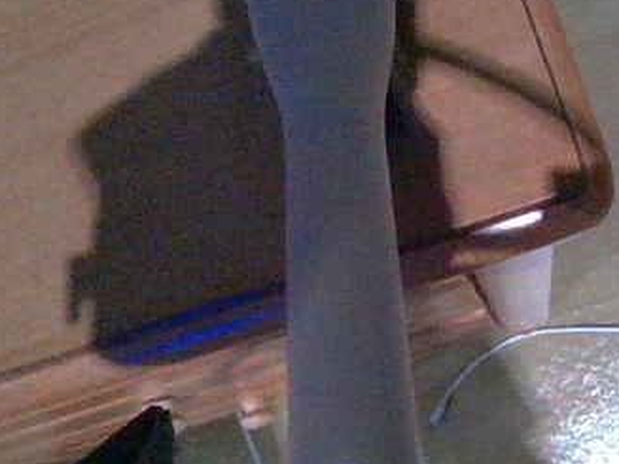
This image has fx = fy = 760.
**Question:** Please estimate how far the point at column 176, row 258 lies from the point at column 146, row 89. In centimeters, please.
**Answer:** 6.0 cm.

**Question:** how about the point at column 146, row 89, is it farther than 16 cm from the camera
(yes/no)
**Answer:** Yes.

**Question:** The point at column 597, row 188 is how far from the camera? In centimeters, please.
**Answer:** 21.5 cm.

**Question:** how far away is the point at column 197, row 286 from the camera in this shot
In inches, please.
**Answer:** 9.5 in.

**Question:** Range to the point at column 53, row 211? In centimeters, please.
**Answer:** 26.5 cm.

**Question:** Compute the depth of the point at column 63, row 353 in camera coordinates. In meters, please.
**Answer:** 0.252 m.

